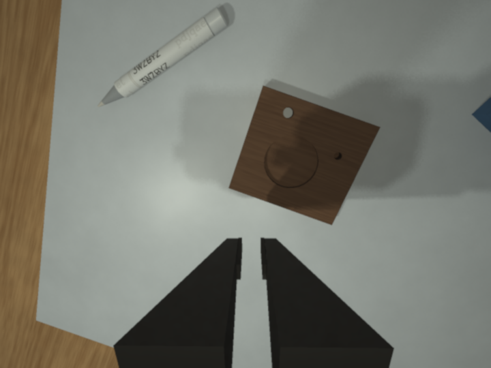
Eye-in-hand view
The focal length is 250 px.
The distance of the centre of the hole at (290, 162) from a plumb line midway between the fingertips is 5.0 centimeters.
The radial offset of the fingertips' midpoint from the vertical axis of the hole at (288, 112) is 8.1 centimeters.
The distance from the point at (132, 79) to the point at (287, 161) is 12.2 centimeters.
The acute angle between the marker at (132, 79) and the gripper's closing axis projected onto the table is 29 deg.
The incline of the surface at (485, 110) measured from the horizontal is 90 deg.
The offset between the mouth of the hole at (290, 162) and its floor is 0.4 centimeters.
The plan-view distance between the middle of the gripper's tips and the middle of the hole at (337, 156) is 7.5 centimeters.
